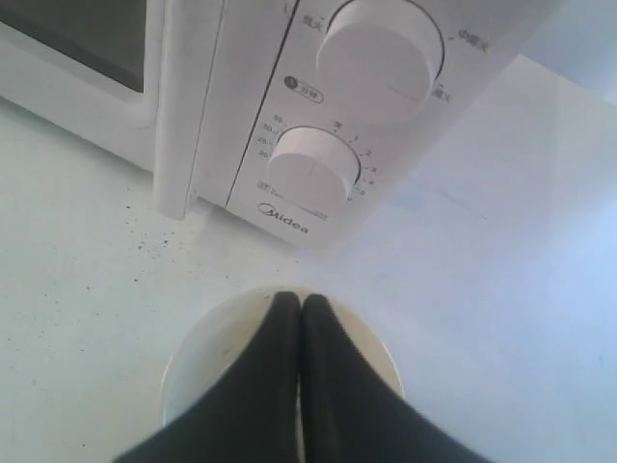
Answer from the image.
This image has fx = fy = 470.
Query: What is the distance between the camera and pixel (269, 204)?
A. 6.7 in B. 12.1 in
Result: B
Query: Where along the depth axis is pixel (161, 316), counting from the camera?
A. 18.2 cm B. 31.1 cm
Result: B
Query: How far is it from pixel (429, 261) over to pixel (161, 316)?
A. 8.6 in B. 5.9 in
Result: A
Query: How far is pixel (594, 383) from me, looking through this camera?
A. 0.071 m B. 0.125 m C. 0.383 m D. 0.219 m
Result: C
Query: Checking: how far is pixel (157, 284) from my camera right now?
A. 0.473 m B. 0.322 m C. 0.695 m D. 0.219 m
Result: B
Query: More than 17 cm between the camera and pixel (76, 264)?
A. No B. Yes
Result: B
